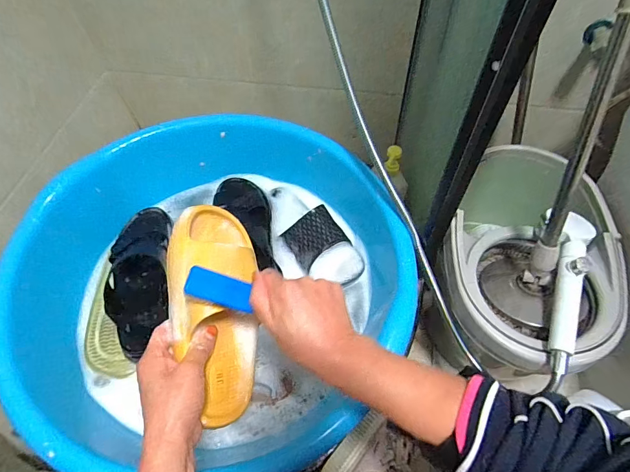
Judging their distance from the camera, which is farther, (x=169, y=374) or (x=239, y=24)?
(x=239, y=24)

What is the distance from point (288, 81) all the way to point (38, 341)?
74.9 cm

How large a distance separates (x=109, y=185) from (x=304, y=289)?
0.485 m

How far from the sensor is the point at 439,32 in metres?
0.677

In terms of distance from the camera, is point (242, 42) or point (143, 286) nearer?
point (143, 286)

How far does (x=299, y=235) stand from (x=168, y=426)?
0.375 meters

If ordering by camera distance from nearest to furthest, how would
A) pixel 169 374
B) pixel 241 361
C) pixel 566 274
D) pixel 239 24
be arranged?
pixel 169 374 < pixel 241 361 < pixel 566 274 < pixel 239 24

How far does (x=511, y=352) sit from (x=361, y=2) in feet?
2.346

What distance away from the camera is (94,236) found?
2.132 feet

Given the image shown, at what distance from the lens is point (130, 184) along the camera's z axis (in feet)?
2.244

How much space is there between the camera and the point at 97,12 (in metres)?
0.879

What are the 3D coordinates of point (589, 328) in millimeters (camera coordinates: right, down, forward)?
(440, 148, 597)

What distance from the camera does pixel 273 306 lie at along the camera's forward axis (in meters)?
0.348

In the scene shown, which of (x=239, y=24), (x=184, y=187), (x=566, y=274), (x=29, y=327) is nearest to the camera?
(x=29, y=327)

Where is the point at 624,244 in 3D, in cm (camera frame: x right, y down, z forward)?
(55.0, 1.4, 66.1)

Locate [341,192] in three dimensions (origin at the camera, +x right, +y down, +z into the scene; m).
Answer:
(0.048, -0.080, 0.679)

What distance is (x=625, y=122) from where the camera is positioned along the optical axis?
27.47 inches

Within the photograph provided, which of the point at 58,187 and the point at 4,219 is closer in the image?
the point at 58,187

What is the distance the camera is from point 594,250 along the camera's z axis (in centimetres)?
65.4

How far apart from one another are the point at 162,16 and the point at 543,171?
2.999ft

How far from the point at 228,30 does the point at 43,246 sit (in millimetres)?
614

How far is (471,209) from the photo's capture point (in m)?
0.968

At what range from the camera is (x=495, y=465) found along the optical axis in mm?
277
